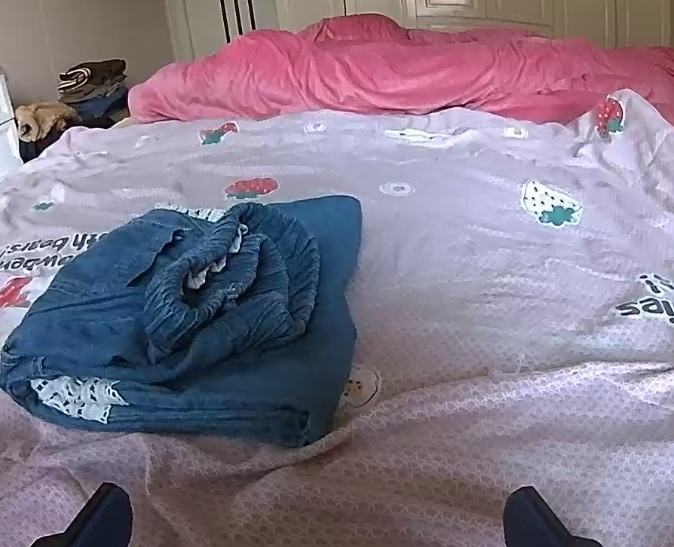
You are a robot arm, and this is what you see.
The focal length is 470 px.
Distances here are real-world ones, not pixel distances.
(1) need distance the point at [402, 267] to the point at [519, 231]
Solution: 11.8 centimeters
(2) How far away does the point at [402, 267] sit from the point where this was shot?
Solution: 32.4 centimeters
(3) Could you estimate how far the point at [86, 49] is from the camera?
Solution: 219.9 centimeters
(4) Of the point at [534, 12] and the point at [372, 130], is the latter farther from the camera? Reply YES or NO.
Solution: NO
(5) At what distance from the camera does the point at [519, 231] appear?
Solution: 36.5 centimeters
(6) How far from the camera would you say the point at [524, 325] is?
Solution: 25.6 centimeters
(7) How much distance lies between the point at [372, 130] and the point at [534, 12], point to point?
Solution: 238.0 centimeters
